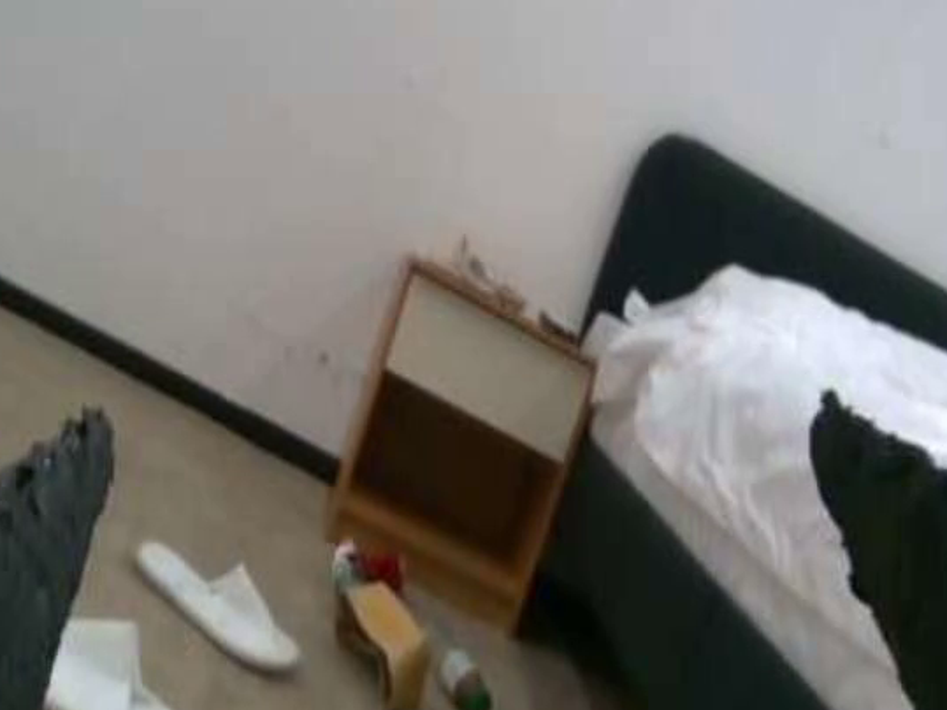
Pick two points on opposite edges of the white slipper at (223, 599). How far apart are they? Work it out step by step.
Physical size: about 25.6 cm
Opposite edges: (163, 544), (296, 665)
Size in the image = sqrt((296 - 163)^2 + (665 - 544)^2) = 180 px
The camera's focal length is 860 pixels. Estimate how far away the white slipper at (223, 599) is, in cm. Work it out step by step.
Distance from the camera = focal length * physical size / size in the image = 860 * 25.6 / 180 = 122.3 cm
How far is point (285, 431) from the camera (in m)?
1.922
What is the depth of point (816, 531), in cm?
83.5
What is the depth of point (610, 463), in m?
1.466
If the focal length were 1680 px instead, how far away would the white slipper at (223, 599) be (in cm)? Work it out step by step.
Distance from the camera = focal length * physical size / size in the image = 1680 * 25.6 / 180 = 238.9 cm
